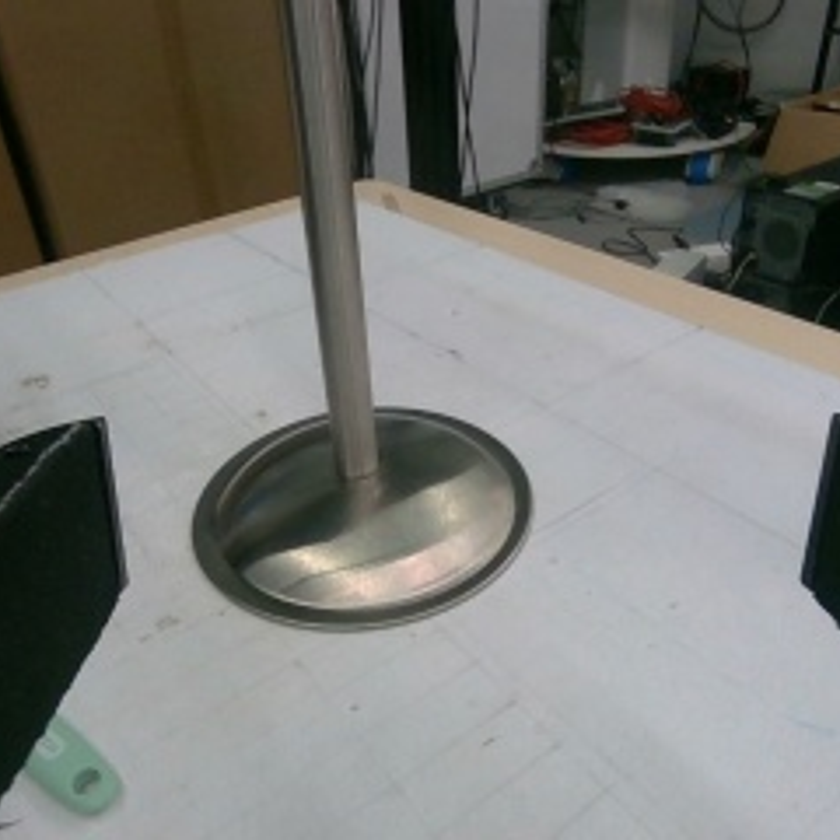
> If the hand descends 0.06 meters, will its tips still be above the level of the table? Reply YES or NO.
YES.
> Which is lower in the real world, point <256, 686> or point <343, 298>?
Point <256, 686>.
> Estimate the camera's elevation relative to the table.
Approx. 0.211 meters.
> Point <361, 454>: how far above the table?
Approx. 0.023 meters.
